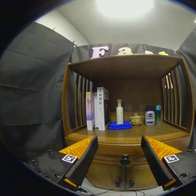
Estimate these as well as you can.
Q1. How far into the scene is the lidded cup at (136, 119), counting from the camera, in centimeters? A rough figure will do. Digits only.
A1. 49

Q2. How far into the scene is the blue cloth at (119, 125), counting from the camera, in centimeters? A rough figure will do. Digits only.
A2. 46

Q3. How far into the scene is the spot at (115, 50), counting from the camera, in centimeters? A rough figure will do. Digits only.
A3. 126

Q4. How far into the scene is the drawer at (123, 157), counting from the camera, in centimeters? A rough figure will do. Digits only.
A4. 24

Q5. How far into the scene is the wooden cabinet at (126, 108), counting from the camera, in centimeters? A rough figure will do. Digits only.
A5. 61

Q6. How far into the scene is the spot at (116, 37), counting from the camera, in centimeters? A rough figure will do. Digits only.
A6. 216

